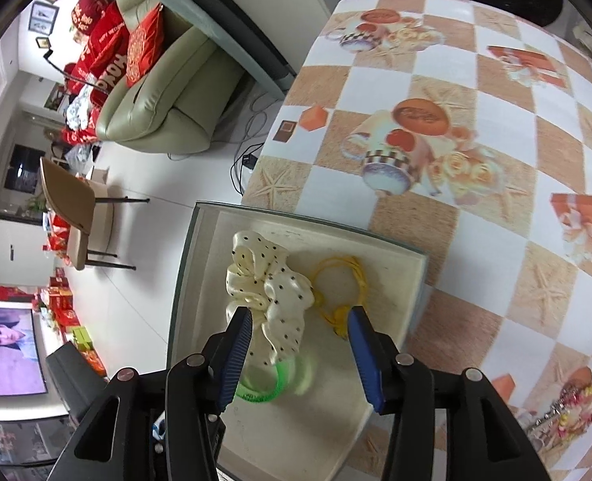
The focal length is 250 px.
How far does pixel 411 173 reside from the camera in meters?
0.177

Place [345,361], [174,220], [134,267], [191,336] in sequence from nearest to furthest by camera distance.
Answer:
[345,361], [191,336], [174,220], [134,267]

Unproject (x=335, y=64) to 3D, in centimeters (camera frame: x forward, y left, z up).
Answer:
(22.0, -4.2, 19.6)

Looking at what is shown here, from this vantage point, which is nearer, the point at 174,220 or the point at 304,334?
the point at 304,334

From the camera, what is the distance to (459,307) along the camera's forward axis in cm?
14.7

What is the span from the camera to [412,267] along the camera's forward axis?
16.6 cm

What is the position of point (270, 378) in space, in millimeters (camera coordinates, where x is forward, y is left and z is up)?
(200, 24, -126)

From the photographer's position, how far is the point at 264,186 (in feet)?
0.775

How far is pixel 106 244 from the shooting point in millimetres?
1538

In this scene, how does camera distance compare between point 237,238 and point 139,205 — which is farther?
point 139,205

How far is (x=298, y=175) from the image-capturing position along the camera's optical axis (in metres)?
0.222

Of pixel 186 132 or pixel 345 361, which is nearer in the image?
pixel 345 361

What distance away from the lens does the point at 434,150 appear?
16.9 centimetres

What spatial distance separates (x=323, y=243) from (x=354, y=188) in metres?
0.052

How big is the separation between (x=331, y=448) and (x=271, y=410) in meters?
0.070

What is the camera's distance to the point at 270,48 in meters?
0.709

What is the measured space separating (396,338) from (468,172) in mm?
141

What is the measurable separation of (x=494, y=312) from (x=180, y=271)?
281 millimetres

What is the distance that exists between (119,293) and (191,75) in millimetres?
1539

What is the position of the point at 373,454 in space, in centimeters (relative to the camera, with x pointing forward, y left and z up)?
(15.1, -7.0, -19.3)

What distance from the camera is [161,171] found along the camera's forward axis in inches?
51.26

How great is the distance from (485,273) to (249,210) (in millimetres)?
194

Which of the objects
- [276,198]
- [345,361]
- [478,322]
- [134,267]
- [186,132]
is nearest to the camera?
[478,322]
